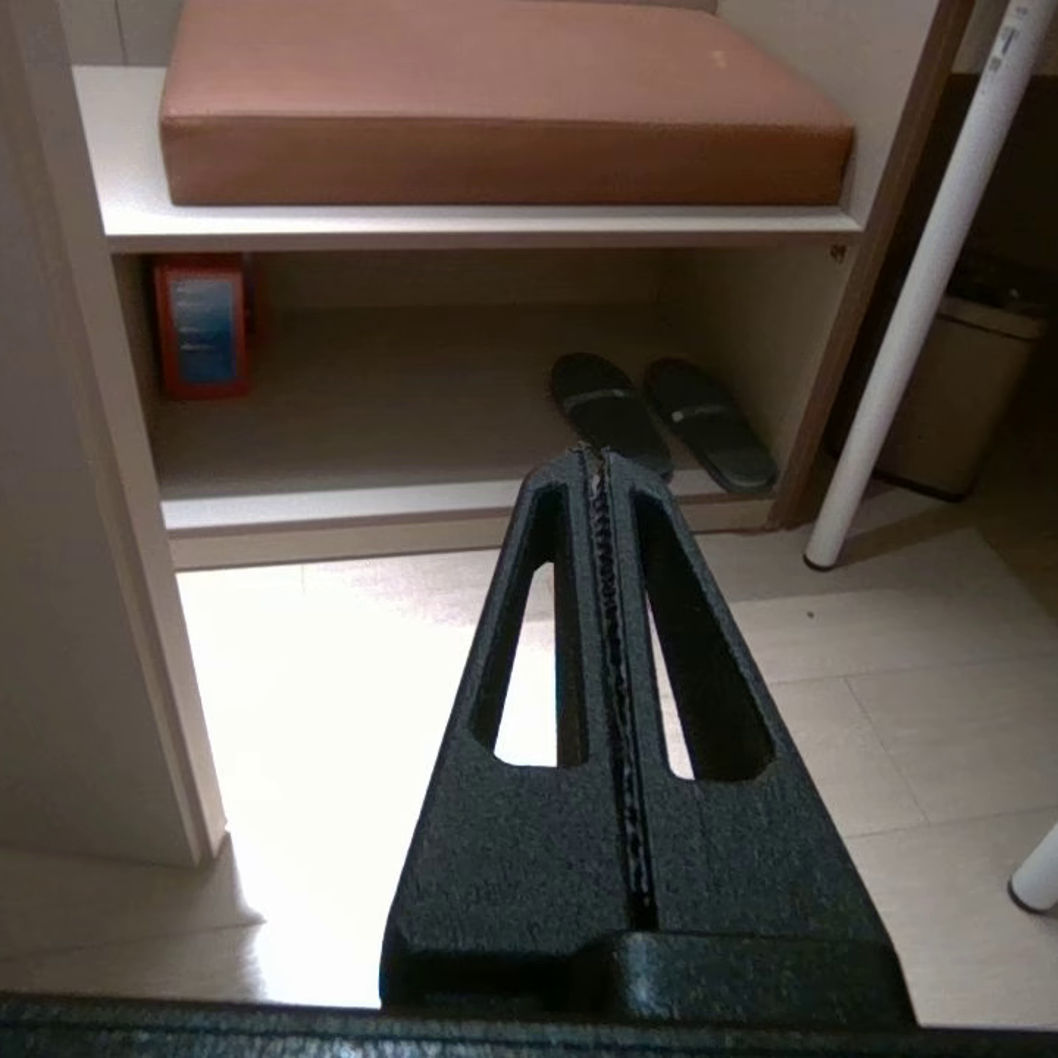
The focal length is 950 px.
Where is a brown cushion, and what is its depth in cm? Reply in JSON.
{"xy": [341, 100], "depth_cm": 89.9}
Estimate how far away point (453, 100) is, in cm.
92.4
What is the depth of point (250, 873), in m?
0.874
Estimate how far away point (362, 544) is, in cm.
119.2
